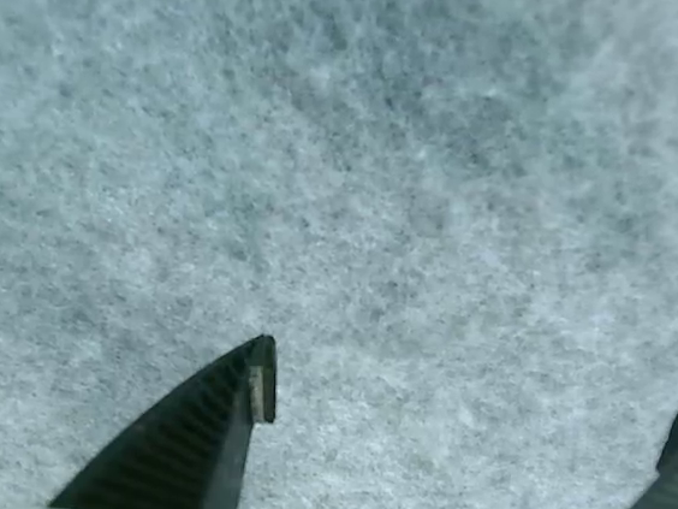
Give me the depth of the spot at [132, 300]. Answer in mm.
144mm, roughly.

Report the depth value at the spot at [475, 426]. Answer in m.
Roughly 0.163m from the viewpoint.

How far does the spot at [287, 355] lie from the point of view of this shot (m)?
The depth is 0.151m.

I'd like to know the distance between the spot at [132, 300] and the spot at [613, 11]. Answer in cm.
About 12.8cm, straight-line.

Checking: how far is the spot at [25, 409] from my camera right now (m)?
It's roughly 0.161m from the lens.

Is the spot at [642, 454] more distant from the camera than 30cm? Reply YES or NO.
NO

